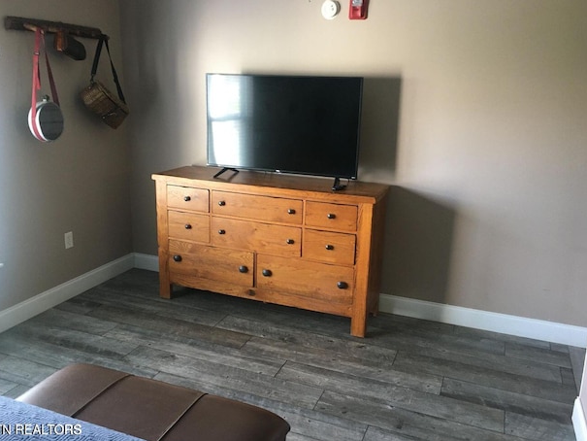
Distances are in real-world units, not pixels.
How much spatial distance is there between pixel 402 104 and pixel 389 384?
1.63 metres

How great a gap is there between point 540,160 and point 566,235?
46 cm

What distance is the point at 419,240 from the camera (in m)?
3.26

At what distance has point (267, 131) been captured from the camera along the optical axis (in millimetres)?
3212

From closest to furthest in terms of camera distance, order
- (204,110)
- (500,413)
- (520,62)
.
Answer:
(500,413) < (520,62) < (204,110)

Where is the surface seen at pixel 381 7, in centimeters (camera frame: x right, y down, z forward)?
(53, -127, 304)

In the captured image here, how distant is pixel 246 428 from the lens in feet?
5.12

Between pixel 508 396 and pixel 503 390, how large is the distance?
57 millimetres

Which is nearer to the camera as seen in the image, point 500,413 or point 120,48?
point 500,413

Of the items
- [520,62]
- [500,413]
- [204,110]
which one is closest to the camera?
[500,413]

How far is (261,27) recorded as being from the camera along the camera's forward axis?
3.35 m

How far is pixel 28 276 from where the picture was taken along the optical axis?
127 inches

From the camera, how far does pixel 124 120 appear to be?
3.88 metres

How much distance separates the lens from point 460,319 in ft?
10.7

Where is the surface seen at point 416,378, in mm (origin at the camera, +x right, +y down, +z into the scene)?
(641, 819, 2658)

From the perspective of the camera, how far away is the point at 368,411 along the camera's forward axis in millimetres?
2384

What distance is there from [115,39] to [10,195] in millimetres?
1406

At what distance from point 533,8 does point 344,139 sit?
1227mm

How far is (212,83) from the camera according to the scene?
3296 mm

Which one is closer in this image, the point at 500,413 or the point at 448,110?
the point at 500,413

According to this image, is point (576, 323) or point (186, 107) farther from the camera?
point (186, 107)

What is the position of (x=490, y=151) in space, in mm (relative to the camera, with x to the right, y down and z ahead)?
(1156, -407, 2993)

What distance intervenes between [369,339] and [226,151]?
150cm
